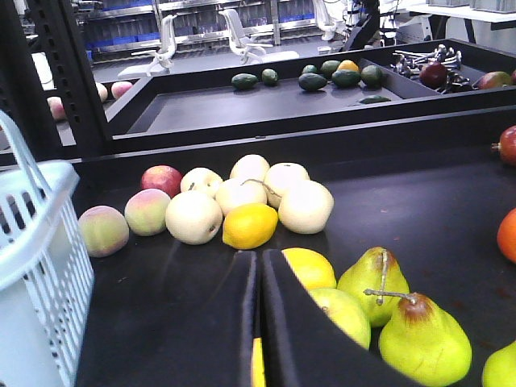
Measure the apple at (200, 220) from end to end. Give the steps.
True span ≈ 8.5 cm
Endpoints: (168, 205), (218, 229)
Span in the image = √((218 - 168)² + (229 - 205)²) = 55 px
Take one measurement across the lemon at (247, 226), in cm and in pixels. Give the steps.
True span ≈ 7.9 cm
Endpoints: (222, 226), (276, 226)
Span in the image = 276 - 222 = 54 px
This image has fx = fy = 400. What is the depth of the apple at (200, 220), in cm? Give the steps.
Distance from the camera = focal length · true span / span in the image = 400 · 8.5 / 55 = 61.8 cm
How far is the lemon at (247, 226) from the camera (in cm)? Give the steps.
Distance from the camera = focal length · true span / span in the image = 400 · 7.9 / 54 = 58.5 cm
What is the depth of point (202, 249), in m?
0.617
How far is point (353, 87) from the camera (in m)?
1.362
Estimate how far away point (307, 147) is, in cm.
82.3
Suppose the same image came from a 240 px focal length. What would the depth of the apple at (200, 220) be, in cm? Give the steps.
Distance from the camera = focal length · true span / span in the image = 240 · 8.5 / 55 = 37.1 cm
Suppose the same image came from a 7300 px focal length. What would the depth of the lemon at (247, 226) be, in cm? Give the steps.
Distance from the camera = focal length · true span / span in the image = 7300 · 7.9 / 54 = 1068.0 cm
